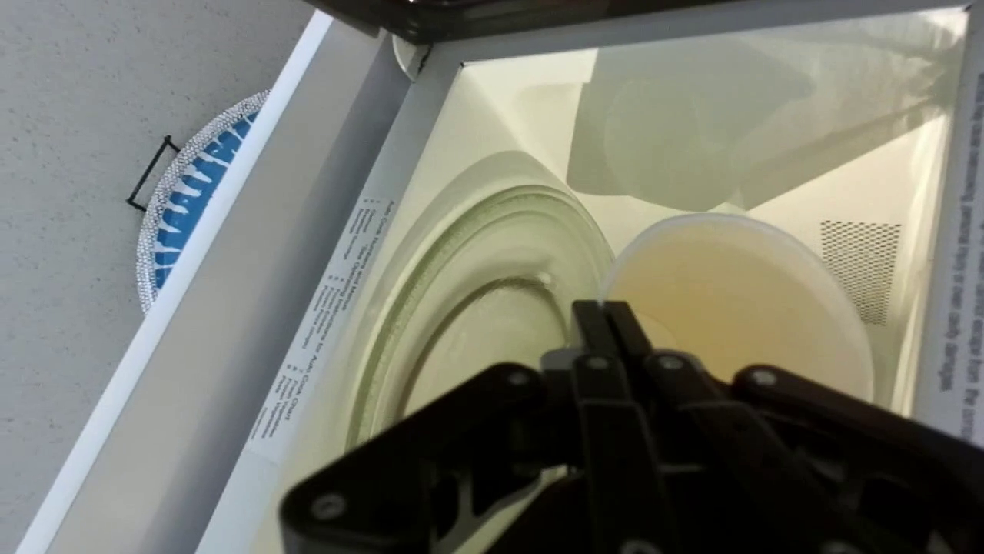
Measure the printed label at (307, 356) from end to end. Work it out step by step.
Actual size ≈ 12.2 cm
Edge pixels: (262, 455), (380, 198)
Size in pixels = sqrt((380 - 262)^2 + (455 - 198)^2) = 283 px
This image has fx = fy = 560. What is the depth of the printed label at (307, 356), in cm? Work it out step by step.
Distance = focal length * actual size / size in pixels = 560 * 12.2 / 283 = 24.1 cm
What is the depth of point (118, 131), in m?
0.640
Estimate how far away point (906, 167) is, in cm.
23.8
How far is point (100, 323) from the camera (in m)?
0.649
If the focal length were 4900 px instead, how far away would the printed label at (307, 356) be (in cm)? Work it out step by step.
Distance = focal length * actual size / size in pixels = 4900 * 12.2 / 283 = 211.2 cm
